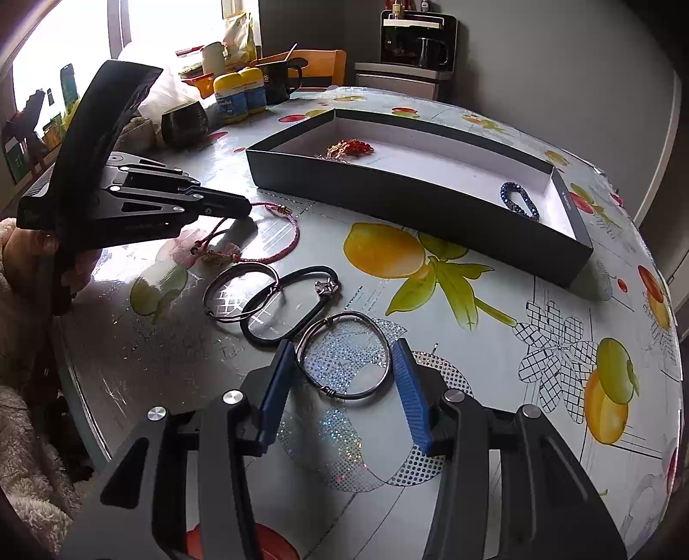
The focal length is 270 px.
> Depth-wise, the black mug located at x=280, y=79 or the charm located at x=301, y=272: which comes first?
The charm.
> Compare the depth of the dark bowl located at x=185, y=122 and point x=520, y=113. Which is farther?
Point x=520, y=113.
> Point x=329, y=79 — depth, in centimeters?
About 66.7 centimeters.
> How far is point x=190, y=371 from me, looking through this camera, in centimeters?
About 12.0 centimeters.
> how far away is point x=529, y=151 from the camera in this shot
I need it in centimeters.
About 35.1 centimeters.
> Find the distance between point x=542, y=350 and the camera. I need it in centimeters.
About 12.1 centimeters.
